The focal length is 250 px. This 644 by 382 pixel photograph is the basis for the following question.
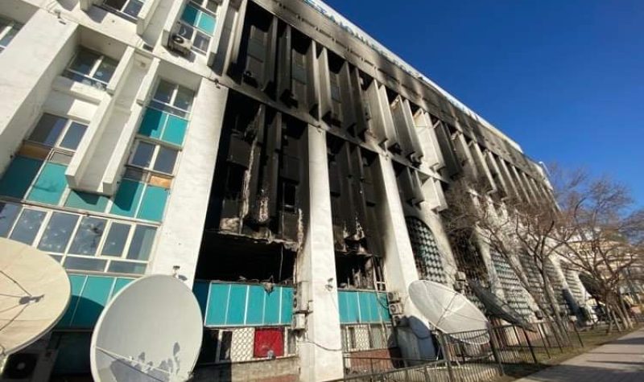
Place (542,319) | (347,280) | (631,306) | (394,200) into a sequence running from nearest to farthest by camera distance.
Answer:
(347,280), (394,200), (542,319), (631,306)

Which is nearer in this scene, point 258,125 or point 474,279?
point 258,125

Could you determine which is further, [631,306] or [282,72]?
[631,306]

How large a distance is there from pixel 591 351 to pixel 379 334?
12.3m

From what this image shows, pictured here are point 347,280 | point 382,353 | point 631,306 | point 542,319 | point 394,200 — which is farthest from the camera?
point 631,306

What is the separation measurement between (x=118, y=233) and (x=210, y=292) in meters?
4.25

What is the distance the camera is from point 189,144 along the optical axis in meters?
12.5

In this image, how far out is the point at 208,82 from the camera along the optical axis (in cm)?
1498

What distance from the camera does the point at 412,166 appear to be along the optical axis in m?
25.3

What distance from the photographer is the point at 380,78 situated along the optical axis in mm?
28172

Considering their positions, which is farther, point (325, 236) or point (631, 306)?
point (631, 306)

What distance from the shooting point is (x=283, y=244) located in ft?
45.9

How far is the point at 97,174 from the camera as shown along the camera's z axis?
33.4 ft

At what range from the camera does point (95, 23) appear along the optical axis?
12.6 metres

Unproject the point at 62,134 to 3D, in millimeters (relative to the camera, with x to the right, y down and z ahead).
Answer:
(-10778, -2339, 10523)

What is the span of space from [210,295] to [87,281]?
421 centimetres

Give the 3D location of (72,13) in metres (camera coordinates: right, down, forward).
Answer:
(-11.98, -8.55, 12.19)

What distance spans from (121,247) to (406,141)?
23907 millimetres

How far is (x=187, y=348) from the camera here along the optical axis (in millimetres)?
7523

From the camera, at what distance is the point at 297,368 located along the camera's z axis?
11.6 metres

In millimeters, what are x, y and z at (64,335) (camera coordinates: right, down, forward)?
(-7749, 4366, 7637)

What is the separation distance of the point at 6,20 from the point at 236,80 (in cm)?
1009

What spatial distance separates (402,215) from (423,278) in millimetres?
5033
